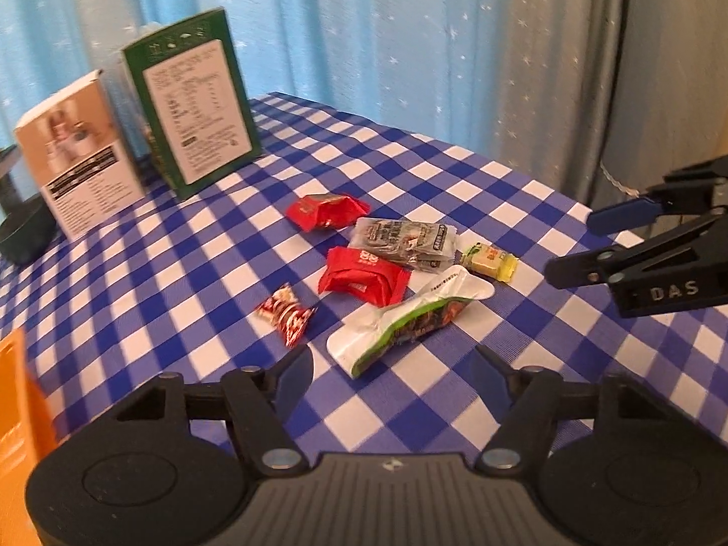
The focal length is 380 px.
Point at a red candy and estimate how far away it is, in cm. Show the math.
Location: (377, 281)
Edges: (326, 268), (406, 286)
Apparent size = √((406 − 326)² + (286 − 268)²) = 82 px
Actual size ≈ 6.2 cm
Depth = focal length × actual size ÷ apparent size = 380 × 6.2 ÷ 82 = 28.7 cm
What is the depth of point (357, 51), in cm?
72.3
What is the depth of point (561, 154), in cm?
111.7
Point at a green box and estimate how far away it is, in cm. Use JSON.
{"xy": [182, 71], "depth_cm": 32.3}
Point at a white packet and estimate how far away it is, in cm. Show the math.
Location: (433, 301)
Edges: (335, 360), (476, 276)
Apparent size = √((476 − 335)² + (360 − 276)²) = 164 px
Actual size ≈ 11.1 cm
Depth = focal length × actual size ÷ apparent size = 380 × 11.1 ÷ 164 = 25.7 cm
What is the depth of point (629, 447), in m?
0.055
